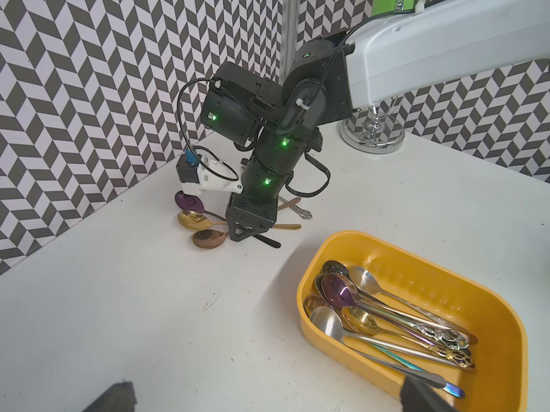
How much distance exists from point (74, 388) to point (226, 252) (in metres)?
0.26

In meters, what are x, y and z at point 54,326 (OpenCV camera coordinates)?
(-0.304, 0.156, 0.348)

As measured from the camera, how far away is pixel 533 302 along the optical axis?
431mm

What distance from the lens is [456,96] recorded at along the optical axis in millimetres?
699

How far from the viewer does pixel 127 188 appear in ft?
1.78

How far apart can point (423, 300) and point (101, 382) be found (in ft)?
1.42

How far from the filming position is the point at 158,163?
23.17 inches

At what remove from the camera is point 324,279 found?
15.38 inches

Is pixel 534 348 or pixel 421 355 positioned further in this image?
pixel 534 348

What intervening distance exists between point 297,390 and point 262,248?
19.7 cm

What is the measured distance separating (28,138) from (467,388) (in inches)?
25.65

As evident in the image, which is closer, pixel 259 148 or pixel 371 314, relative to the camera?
pixel 259 148

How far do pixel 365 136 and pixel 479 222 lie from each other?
0.27m

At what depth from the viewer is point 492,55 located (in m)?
0.25

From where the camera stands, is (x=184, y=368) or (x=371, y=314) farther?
(x=371, y=314)

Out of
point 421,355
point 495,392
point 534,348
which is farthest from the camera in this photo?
point 534,348

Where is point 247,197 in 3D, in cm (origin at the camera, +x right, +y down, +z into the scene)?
(-4.0, -0.9, 39.7)

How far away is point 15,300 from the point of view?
0.37 metres

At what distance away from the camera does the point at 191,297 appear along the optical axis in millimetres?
389

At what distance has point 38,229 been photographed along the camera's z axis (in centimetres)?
42.8

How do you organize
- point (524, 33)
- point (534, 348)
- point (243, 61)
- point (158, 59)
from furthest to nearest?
point (243, 61)
point (158, 59)
point (534, 348)
point (524, 33)

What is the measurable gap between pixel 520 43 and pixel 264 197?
0.27 meters

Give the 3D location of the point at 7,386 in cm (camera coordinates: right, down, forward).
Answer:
(-32.4, 20.4, 29.4)
